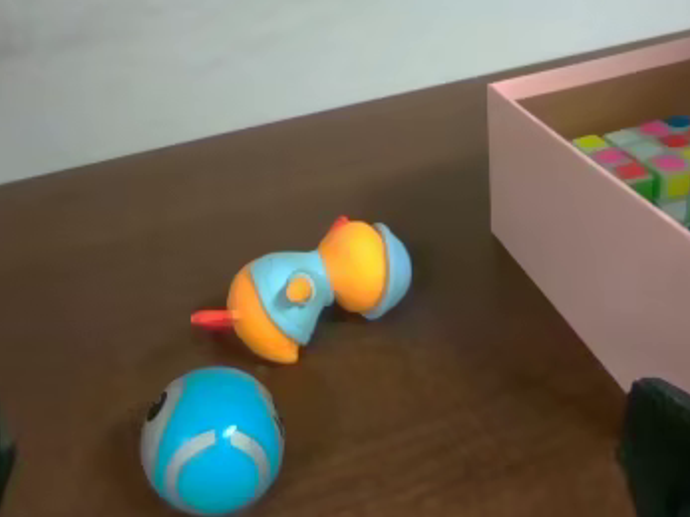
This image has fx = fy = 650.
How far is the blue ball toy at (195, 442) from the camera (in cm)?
26.2
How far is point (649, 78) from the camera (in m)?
0.38
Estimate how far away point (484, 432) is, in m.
0.29
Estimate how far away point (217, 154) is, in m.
0.59
